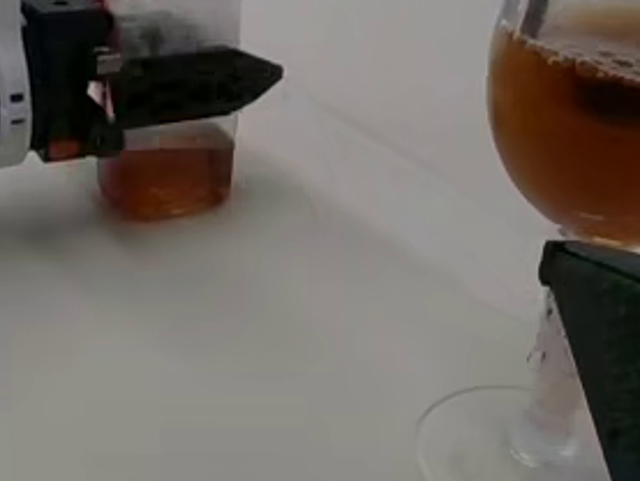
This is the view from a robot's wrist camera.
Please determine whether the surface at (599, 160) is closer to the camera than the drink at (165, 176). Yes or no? Yes.
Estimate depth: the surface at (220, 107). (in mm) 361mm.
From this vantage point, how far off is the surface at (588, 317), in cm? 10.2cm.
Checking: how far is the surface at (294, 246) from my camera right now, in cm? 36.3cm.
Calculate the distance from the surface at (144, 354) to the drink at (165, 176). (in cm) 9.6cm.
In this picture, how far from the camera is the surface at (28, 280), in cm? 31.9cm.
